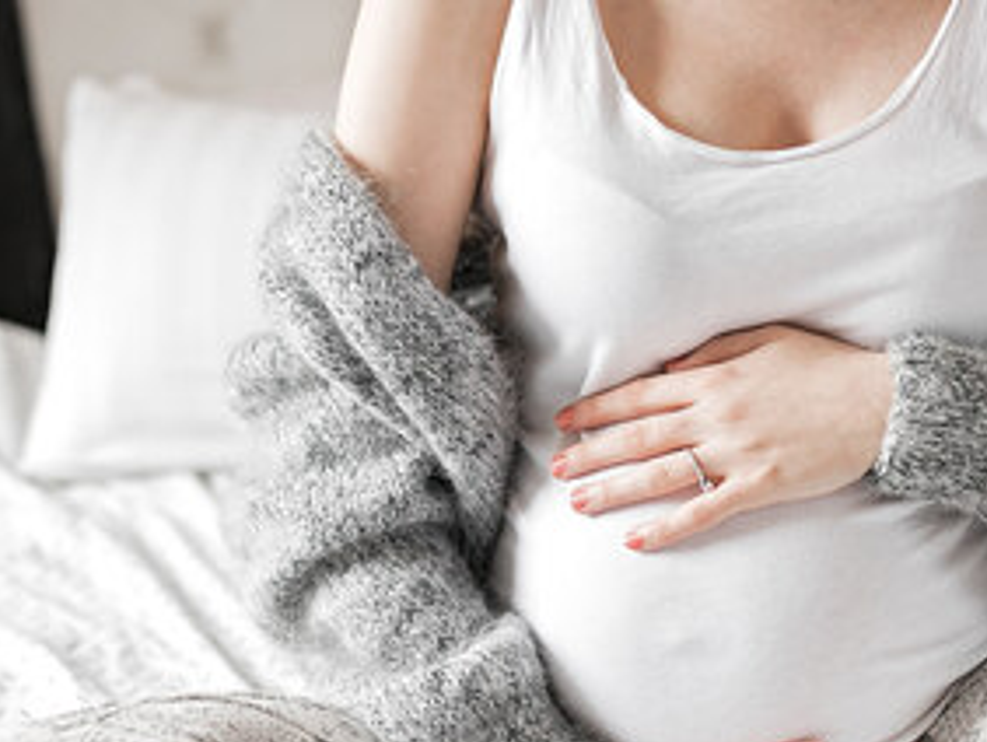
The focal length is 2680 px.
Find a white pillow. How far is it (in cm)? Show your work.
Position in the image: (155, 278)
Edge pixels: (110, 474), (194, 99)
Apparent size = √((194 − 110)² + (474 − 99)²) = 384 px
Physical size ≈ 31.1 cm
Depth = focal length × physical size / apparent size = 2680 × 31.1 / 384 = 217.1 cm
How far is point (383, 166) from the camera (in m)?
1.488
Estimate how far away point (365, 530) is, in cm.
150.1
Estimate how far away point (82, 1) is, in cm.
253.8
